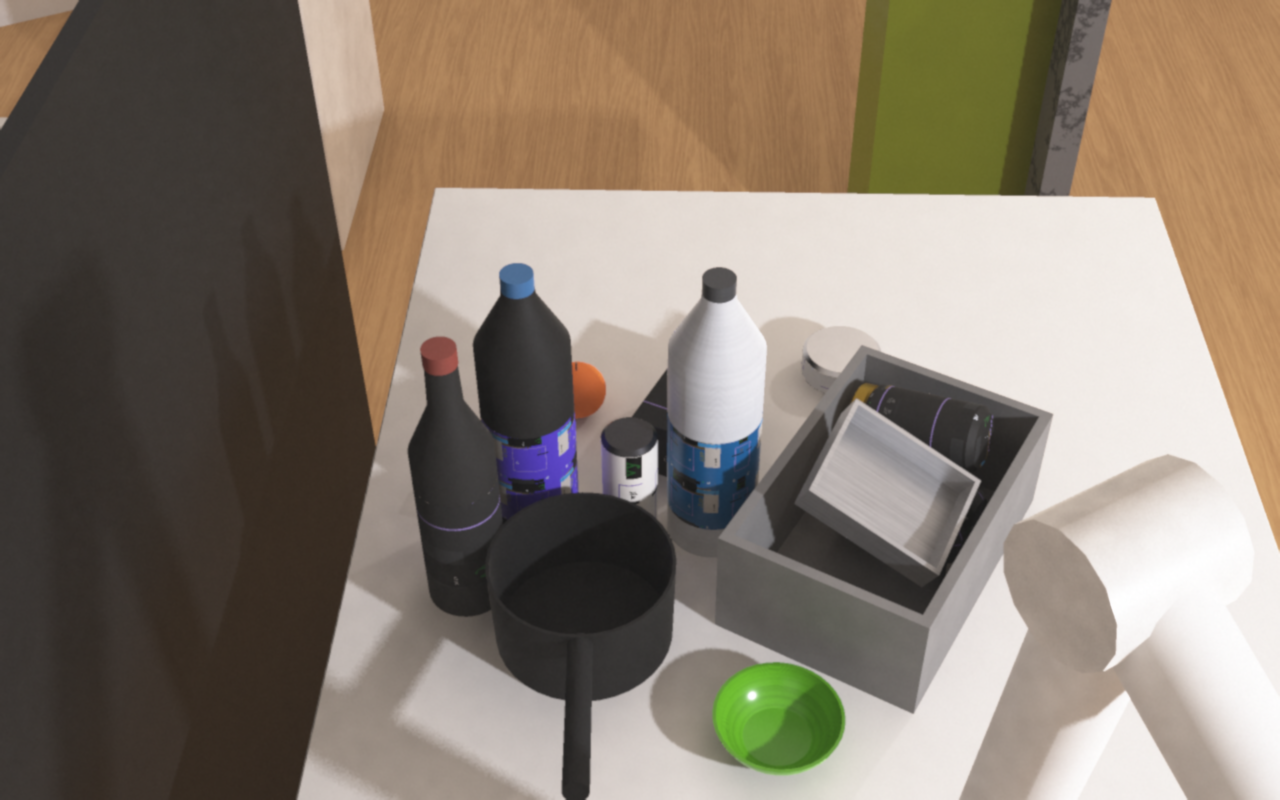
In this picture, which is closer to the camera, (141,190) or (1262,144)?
(141,190)

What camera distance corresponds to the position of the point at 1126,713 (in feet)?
4.509

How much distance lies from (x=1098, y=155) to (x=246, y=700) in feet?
7.311

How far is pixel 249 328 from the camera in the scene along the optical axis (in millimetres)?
1635

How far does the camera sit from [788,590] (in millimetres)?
1362

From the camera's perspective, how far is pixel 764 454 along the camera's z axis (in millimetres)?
1615

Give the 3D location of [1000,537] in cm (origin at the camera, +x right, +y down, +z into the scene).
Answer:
(33.8, 12.9, 146.0)

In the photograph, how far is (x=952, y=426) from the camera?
1.452 meters

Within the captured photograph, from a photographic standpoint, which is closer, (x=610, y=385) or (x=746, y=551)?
(x=746, y=551)

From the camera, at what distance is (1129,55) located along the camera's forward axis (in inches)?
137.69

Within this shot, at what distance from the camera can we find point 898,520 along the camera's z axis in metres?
1.407

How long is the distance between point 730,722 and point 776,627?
10.0 centimetres

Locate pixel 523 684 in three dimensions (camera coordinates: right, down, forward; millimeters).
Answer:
(-105, 256, 1403)

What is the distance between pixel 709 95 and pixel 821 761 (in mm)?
2302

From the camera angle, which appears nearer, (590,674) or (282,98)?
(590,674)

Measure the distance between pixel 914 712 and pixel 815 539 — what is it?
0.215 meters

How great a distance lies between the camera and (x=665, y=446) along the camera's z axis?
5.124 feet
